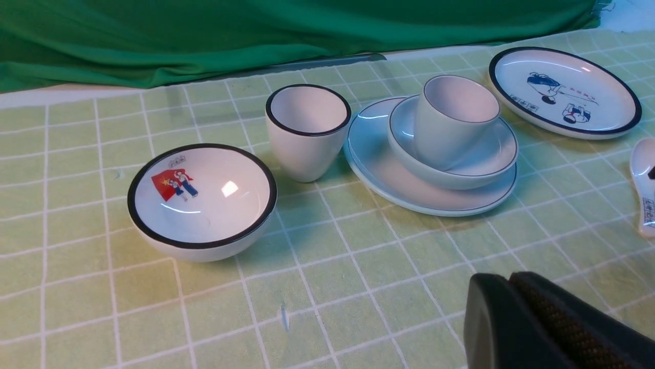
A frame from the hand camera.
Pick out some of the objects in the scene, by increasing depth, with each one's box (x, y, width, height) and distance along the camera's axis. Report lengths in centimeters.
1. white bowl: [127, 144, 150, 118], 40.6 cm
2. white cup: [266, 84, 85, 98], 44.6 cm
3. white cup: [414, 75, 86, 96], 44.7 cm
4. white bowl: [387, 95, 131, 95], 45.2 cm
5. white plate: [344, 97, 173, 120], 47.7 cm
6. green cloth: [0, 0, 599, 92], 53.4 cm
7. white plate: [488, 47, 154, 92], 60.9 cm

